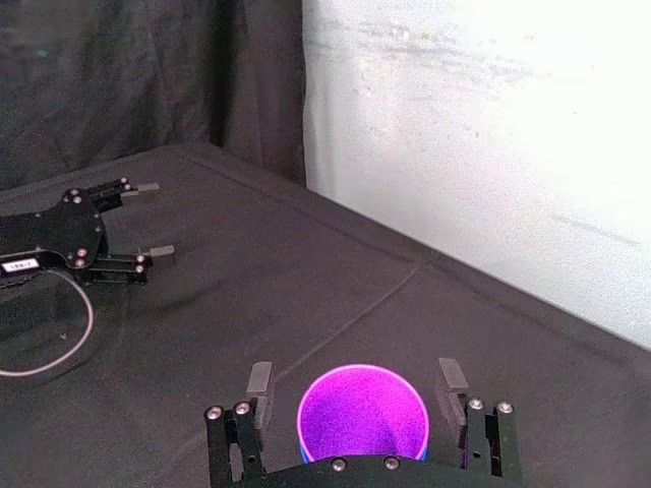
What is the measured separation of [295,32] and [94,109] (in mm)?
377

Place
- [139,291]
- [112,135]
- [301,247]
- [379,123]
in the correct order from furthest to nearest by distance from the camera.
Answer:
[379,123] → [112,135] → [301,247] → [139,291]

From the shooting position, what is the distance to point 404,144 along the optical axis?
778 mm

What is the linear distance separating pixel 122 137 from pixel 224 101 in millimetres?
210

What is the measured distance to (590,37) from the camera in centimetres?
49.1

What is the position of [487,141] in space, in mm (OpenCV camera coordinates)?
(256, -176, 646)

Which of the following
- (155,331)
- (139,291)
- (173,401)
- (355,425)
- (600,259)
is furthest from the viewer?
(600,259)

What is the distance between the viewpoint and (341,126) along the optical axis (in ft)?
2.922

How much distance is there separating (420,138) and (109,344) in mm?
606

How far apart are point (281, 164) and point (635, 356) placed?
69.3 centimetres

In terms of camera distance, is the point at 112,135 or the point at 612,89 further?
the point at 112,135

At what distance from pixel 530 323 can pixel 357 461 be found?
1.011ft

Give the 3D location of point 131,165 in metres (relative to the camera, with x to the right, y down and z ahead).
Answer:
(-0.353, -0.152, 0.711)

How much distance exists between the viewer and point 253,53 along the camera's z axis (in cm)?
77.1

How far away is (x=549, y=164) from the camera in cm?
58.7

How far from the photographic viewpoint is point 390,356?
13.59 inches

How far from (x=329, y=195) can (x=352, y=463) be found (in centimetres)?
93.8

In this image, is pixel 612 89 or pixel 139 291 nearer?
pixel 139 291

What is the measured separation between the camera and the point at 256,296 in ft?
1.360

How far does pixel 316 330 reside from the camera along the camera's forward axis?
14.68 inches

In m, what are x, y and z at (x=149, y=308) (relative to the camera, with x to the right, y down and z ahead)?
(-0.182, 0.059, 0.402)

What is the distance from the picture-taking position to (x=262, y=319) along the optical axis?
0.386 meters

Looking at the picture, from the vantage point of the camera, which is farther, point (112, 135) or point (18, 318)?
point (112, 135)
